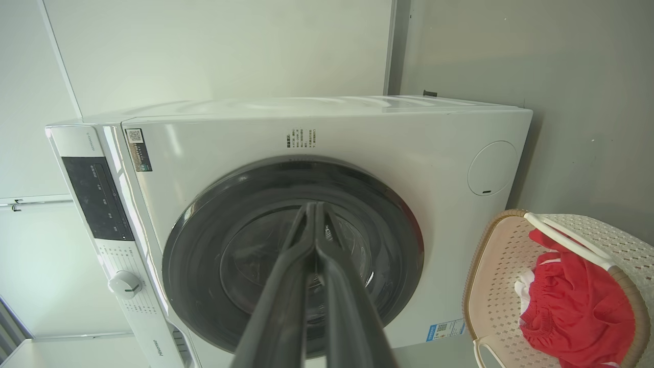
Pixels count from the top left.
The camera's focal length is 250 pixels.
> I'd like the distance from the camera to point (568, 181). [cm] Roughly is fine.
42
> How far away from the viewer does point (322, 164) sit? [cm] Roughly is fine.
40
> What's the distance from my viewpoint to point (397, 114)? [cm] Roughly is fine.
42
